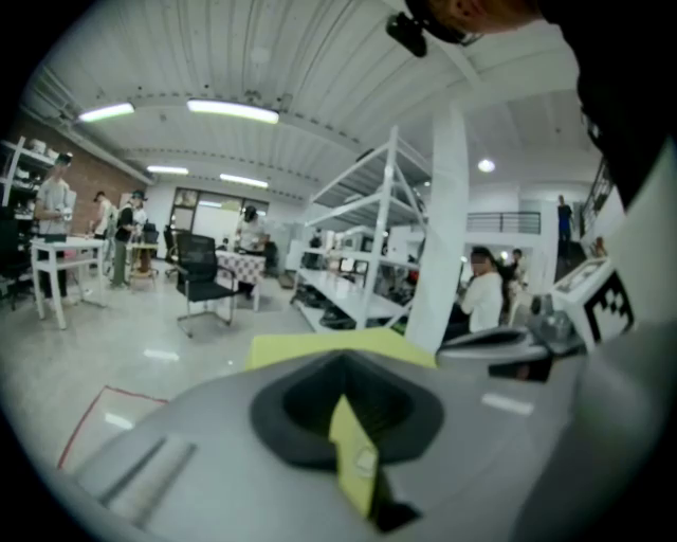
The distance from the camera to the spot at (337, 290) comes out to 168 cm.
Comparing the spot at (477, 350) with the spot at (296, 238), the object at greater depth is the spot at (296, 238).
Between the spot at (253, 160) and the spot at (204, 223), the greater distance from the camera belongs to the spot at (204, 223).
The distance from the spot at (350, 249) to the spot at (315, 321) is 93 cm.
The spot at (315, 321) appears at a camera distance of 173 cm.
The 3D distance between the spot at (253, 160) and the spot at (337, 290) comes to 361 cm.
